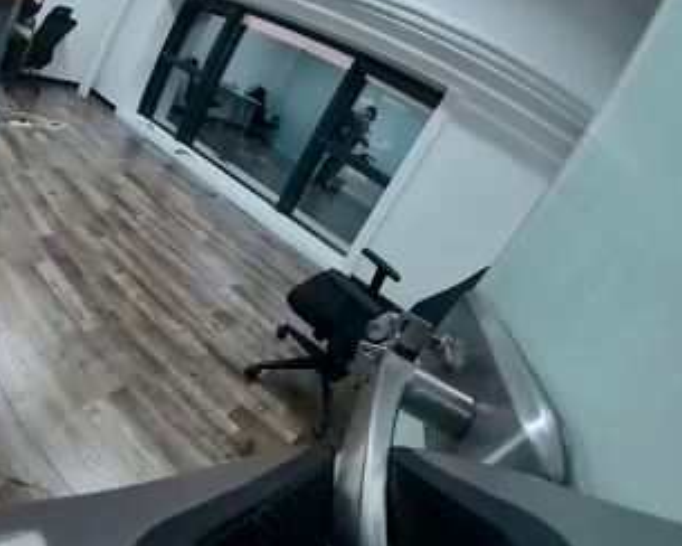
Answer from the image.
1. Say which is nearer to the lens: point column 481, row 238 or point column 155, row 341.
point column 155, row 341
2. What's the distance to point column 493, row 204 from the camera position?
about 2.21 m
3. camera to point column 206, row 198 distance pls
about 2.85 m
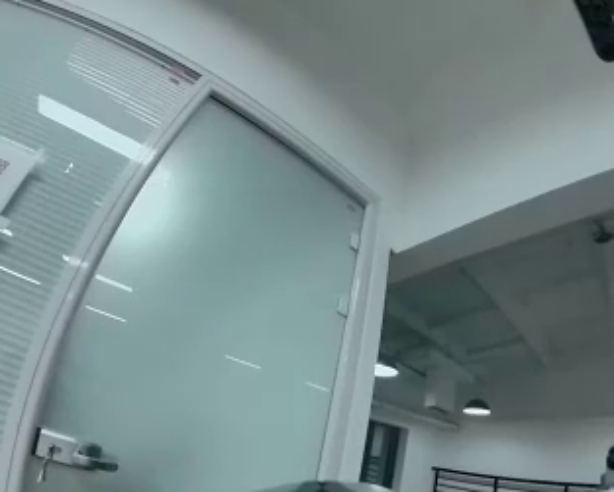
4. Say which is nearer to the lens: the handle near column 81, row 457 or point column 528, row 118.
the handle near column 81, row 457
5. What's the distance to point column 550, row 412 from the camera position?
about 3.48 m
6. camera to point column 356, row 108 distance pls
about 1.68 m
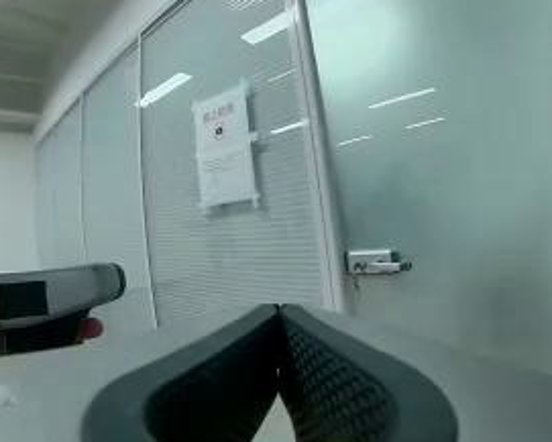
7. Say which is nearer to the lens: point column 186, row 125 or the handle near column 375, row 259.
the handle near column 375, row 259
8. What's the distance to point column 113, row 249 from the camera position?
about 1.90 m
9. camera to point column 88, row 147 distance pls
about 2.13 m
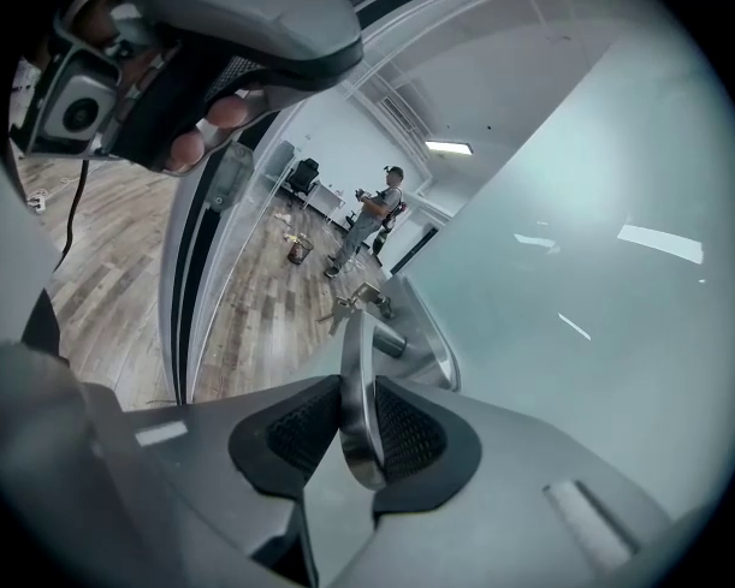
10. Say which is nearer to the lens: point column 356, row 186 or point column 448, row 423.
point column 448, row 423
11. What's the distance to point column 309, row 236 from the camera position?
about 2.83 m
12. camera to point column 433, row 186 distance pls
about 4.13 m
